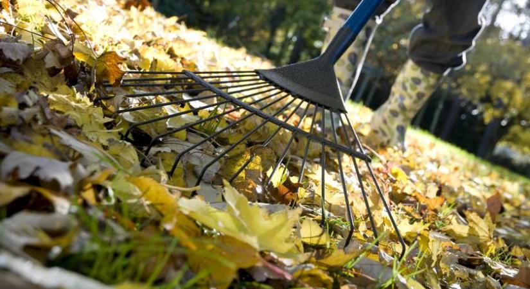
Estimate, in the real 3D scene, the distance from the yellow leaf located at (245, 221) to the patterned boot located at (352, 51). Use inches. 40.7 in
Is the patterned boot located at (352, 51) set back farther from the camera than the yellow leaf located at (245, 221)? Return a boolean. True
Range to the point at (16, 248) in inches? 26.1 in
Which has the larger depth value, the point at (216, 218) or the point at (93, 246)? The point at (216, 218)
